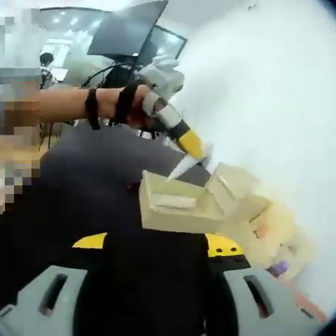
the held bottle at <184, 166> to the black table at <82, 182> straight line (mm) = 222
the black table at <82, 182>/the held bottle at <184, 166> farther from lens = black table
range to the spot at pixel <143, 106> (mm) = 225
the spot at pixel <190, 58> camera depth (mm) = 1542
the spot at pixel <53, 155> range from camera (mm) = 301
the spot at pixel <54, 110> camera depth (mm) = 185
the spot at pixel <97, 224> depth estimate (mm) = 222
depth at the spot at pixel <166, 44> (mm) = 1932
